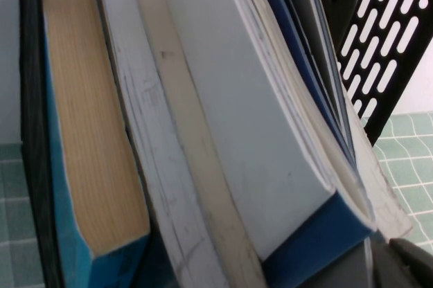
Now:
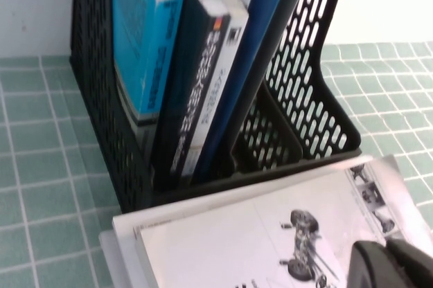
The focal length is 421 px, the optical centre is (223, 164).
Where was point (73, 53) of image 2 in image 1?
[24, 148]
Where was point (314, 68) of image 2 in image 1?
hidden
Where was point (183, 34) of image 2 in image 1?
[148, 275]
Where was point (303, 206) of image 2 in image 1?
out of view
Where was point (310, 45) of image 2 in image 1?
hidden
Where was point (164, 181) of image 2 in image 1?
out of view
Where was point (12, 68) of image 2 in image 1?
out of view
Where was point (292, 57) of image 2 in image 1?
hidden
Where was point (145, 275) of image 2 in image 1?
out of view
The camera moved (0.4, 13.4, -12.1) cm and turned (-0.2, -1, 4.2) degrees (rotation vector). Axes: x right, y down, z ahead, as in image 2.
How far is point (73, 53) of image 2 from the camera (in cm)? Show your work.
In image 1: (24, 148)
Lens distortion: small
With the camera's turn undone = (24, 148) rotated by (0.2, 1, -4.2) degrees = (32, 161)
Shift in y = 161 - 53 = 108 px
Pixels from centre = 161 - 164 = -3 px
Depth = (focal length · move down - pixels from centre · move ahead) / shift = (421 · 13.4 - (-3) · (-12.1)) / 108 = (5641.4 - 36.3) / 108 = 5605.1 / 108 = 51.9 cm
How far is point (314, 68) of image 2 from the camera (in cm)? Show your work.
In image 1: hidden, so can't triangulate
Estimated depth ≈ 53.0 cm
